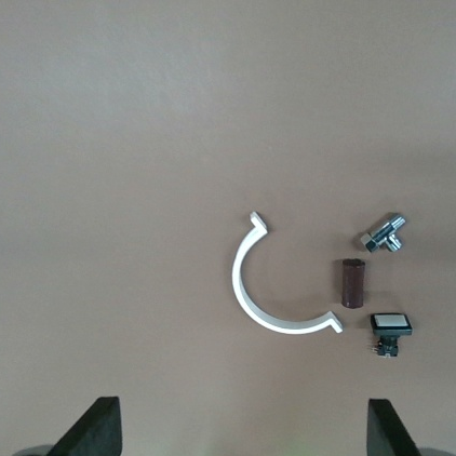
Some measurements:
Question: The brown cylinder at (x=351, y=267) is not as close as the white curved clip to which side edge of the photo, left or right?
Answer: left

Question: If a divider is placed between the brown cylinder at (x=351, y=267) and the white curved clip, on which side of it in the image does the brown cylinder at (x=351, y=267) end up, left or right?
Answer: right

